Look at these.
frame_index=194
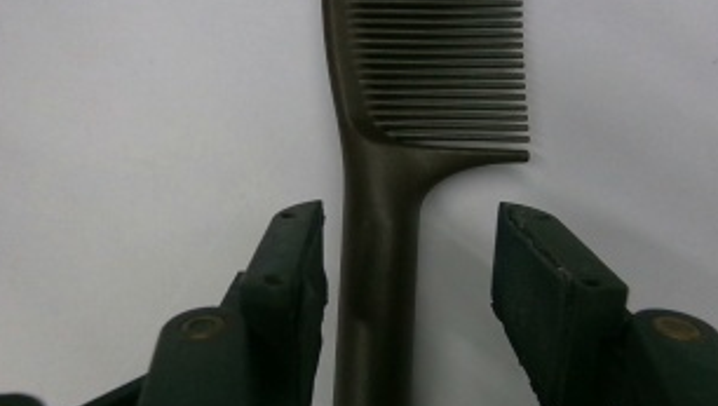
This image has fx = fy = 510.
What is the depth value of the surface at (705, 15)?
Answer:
12.3 cm
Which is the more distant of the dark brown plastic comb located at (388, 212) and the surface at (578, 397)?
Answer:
the dark brown plastic comb located at (388, 212)
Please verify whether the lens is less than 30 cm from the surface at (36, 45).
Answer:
yes
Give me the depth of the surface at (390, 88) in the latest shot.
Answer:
12.9 cm
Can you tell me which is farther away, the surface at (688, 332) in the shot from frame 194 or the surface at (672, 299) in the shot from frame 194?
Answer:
the surface at (672, 299) in the shot from frame 194
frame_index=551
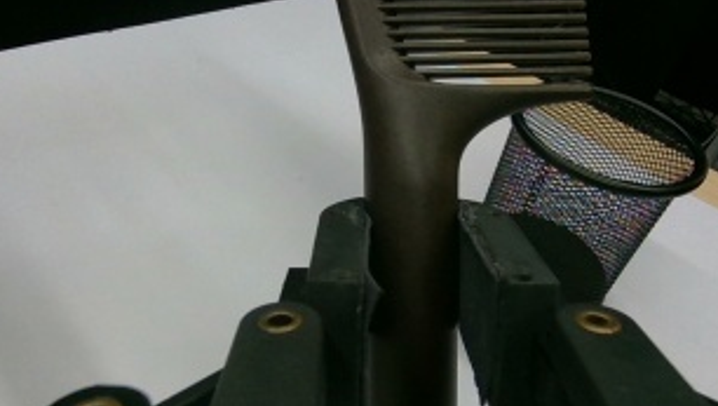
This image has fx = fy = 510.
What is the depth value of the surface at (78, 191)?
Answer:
29.8 cm
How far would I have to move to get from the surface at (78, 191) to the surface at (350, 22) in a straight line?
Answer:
26.7 cm
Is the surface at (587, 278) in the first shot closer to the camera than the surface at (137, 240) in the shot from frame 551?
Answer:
yes
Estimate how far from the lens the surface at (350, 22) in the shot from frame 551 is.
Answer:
8.6 cm
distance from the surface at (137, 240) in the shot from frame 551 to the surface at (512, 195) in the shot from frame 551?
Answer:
19.7 cm
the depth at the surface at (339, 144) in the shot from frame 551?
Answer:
36.6 cm
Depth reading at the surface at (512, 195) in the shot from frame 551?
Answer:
24.4 cm
